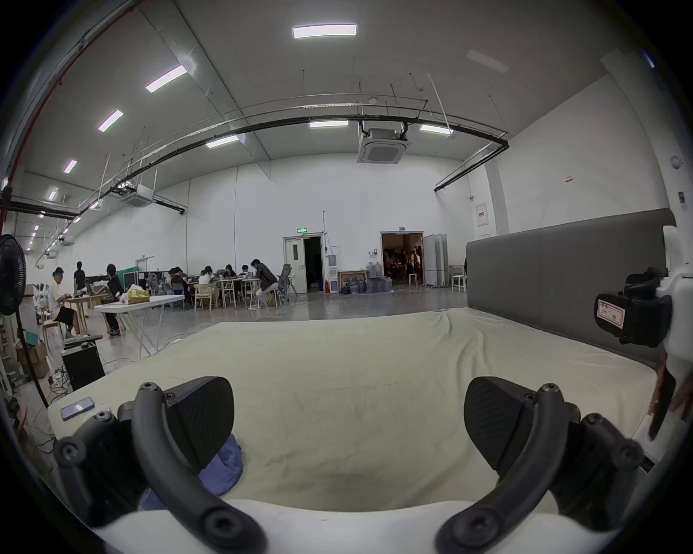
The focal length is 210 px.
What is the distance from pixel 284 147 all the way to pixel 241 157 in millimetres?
1711

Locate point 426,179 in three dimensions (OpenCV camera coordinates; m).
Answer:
(3.122, -3.886, 7.133)

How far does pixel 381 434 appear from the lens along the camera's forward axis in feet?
1.175

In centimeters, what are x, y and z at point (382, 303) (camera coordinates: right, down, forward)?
(85.3, 61.5, 485.7)

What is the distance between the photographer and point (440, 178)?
7148 mm

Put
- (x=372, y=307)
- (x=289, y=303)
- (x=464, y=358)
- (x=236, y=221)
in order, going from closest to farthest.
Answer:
(x=464, y=358), (x=372, y=307), (x=289, y=303), (x=236, y=221)

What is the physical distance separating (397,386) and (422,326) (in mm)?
612

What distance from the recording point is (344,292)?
661.9 centimetres

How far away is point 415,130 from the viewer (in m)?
5.444

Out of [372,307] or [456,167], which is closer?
[372,307]

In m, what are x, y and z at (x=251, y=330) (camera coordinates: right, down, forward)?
(-0.617, 0.347, 1.218)

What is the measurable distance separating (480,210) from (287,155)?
7832 mm

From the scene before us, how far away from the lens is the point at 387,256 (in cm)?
781.6

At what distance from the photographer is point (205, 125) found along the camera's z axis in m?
3.734

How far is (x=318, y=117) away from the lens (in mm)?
3120

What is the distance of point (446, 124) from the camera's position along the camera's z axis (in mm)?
3192

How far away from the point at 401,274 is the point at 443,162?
510.1 centimetres

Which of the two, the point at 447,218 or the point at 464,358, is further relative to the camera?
the point at 447,218

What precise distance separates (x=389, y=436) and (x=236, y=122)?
21.162ft

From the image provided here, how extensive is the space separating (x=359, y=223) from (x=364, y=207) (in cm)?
61.2

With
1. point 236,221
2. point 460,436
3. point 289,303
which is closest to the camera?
point 460,436

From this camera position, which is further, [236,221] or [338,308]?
[236,221]

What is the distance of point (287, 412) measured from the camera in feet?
1.459
